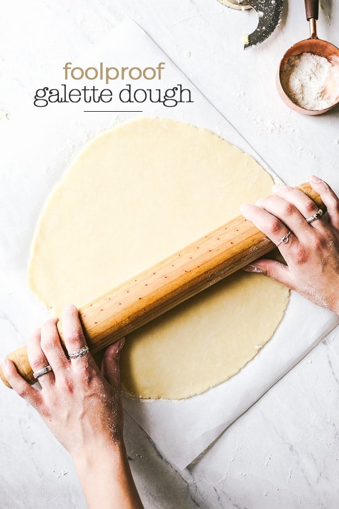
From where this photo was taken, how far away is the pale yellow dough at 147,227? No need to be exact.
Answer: Approximately 27 inches.
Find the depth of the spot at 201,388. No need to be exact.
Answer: Approximately 27 inches.
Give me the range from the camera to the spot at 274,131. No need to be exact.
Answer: Approximately 29 inches.
